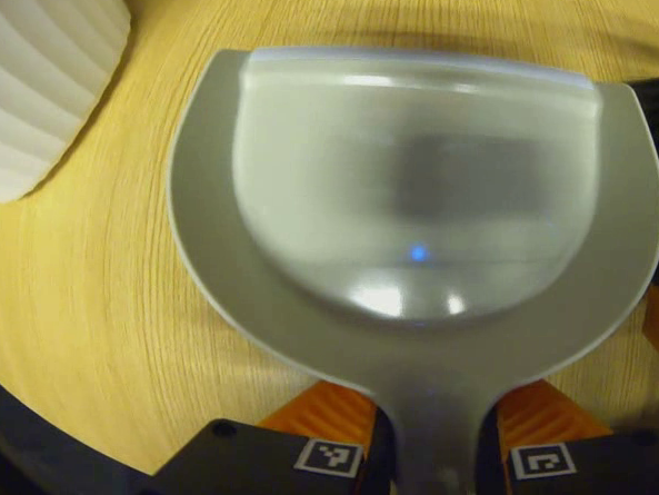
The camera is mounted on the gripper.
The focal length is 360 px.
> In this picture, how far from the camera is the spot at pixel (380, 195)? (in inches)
about 5.3 in
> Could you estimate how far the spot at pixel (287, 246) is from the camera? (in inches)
about 5.5 in
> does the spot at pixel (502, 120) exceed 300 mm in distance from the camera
no
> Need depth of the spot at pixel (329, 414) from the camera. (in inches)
about 3.7 in
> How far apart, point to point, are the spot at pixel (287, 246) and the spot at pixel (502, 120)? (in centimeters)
about 10.5 cm
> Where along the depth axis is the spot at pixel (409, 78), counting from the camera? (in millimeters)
about 126 mm
